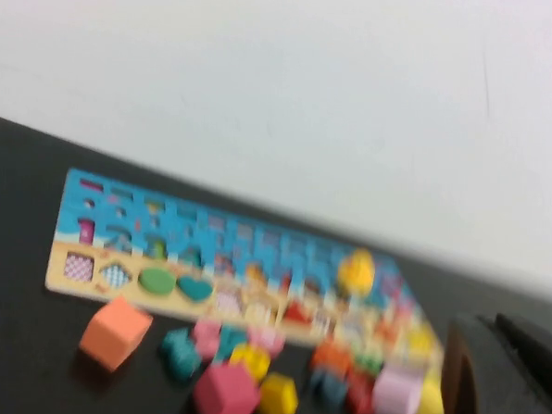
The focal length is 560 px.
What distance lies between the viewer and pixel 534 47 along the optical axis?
743 mm

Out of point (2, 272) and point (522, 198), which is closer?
point (2, 272)

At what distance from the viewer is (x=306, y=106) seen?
0.72m

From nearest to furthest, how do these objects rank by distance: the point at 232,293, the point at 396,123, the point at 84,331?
1. the point at 84,331
2. the point at 232,293
3. the point at 396,123

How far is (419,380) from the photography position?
1.763ft

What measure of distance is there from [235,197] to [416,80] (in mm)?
283

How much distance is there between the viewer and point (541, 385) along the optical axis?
85 mm

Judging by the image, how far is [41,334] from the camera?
1.455 ft

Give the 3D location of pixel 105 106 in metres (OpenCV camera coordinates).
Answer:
(-0.199, -0.118, 0.662)

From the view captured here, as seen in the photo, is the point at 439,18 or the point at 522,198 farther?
the point at 522,198

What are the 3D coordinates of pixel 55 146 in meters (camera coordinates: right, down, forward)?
(-0.253, -0.069, 0.650)

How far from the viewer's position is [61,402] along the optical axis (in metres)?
0.41

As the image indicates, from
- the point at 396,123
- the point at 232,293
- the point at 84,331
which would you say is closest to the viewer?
the point at 84,331

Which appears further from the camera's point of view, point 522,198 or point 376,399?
point 522,198

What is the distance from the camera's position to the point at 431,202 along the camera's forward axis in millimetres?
868

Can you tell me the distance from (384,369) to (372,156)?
1.089 feet

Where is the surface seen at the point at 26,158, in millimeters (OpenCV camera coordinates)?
(-265, -51, 605)

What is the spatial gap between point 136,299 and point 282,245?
24.1cm

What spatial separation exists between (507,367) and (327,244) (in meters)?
0.69

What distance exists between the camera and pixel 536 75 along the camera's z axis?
76.9 centimetres

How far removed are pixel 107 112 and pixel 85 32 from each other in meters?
0.10

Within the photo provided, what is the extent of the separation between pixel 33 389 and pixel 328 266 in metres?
0.41

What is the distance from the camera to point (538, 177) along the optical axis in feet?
2.91
